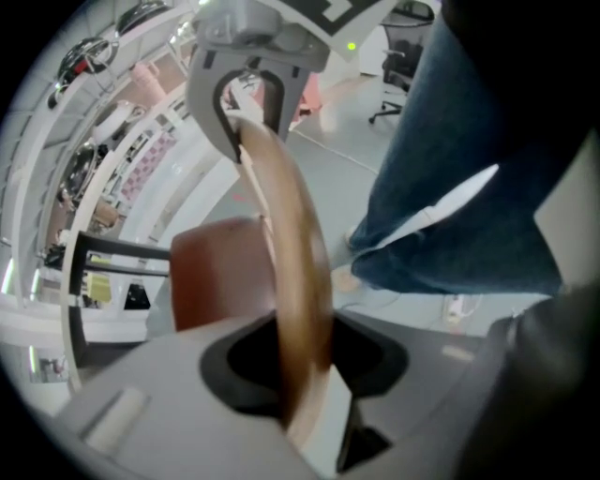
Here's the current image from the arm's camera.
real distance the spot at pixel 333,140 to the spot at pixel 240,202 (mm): 854
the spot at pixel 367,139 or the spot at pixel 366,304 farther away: spot at pixel 367,139
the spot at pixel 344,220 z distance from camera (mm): 808
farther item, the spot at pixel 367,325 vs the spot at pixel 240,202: spot at pixel 240,202
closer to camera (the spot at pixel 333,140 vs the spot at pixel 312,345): spot at pixel 312,345
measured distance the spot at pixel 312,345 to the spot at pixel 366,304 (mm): 727
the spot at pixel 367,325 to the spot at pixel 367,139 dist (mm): 1297
